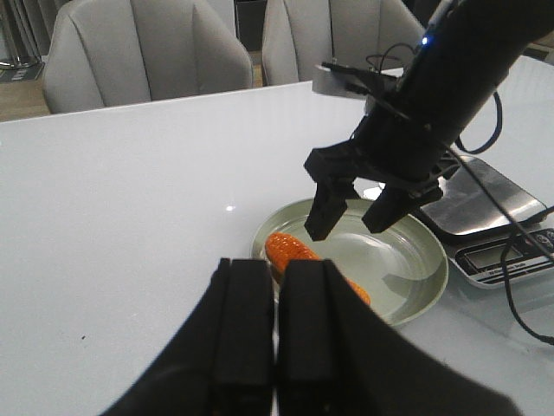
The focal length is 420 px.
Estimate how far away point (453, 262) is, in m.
0.426
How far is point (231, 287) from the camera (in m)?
0.097
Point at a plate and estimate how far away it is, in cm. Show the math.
Location: (399, 263)
Endpoints: (279, 210), (443, 291)
Size in the image = √((443 − 279)² + (291 − 210)²) = 183 px
Real size ≈ 19.6 cm
Depth = focal length × real size / size in the image = 420 × 19.6 / 183 = 45.0 cm
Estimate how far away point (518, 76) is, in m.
0.937
